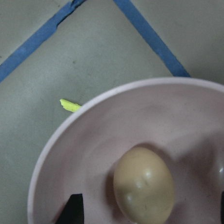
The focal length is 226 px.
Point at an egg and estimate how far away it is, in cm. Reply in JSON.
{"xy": [144, 193], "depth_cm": 15.1}
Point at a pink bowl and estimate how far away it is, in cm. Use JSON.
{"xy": [195, 132], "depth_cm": 17.0}
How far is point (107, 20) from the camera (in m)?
0.17
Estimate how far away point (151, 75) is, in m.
0.18
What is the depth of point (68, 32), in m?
0.17
